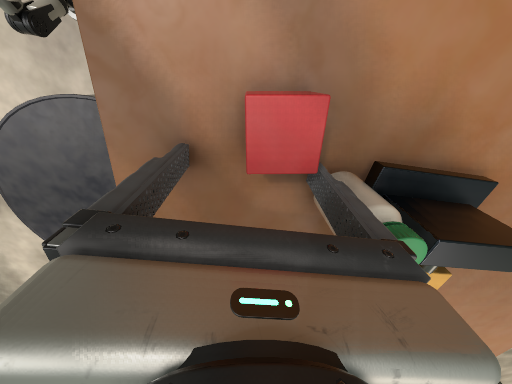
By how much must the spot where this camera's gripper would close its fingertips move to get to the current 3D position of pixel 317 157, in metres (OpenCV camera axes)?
(0.055, 0.003, -0.052)

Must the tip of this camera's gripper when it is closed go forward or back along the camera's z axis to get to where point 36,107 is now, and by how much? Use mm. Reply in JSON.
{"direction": "forward", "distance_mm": 172}

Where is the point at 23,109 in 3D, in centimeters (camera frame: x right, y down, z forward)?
(-46.0, -16.3, 37.9)

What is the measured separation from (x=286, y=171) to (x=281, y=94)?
0.06 metres

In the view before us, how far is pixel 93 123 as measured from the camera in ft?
1.30

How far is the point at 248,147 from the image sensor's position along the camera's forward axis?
148 millimetres

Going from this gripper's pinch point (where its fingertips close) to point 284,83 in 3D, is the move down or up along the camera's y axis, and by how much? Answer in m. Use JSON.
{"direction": "up", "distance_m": 0.066}

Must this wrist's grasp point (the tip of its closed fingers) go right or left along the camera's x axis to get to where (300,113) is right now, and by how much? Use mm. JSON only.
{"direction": "right", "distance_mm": 37}

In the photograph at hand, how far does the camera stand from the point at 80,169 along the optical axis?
0.45 m

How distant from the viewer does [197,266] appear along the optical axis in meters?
0.06

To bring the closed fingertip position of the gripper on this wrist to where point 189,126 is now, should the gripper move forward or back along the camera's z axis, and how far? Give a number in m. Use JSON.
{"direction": "back", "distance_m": 0.020}

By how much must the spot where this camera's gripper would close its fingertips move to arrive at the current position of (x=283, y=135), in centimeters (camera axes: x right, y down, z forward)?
(2.6, -1.2, -6.2)

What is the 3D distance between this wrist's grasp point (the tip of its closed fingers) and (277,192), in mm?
49

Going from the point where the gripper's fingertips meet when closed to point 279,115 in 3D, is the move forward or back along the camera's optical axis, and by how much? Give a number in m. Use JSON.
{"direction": "back", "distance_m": 0.069}

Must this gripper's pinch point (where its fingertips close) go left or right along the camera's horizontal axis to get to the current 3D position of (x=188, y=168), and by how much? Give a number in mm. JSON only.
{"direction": "left", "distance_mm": 68}

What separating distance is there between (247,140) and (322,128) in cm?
5.6

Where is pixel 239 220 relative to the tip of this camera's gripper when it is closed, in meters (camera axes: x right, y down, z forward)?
(-0.016, 0.067, 0.040)

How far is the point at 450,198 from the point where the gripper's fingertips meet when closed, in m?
0.23

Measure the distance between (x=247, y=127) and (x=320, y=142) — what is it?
0.06 meters

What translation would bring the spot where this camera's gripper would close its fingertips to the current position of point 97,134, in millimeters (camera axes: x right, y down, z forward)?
(-332, -92, 202)
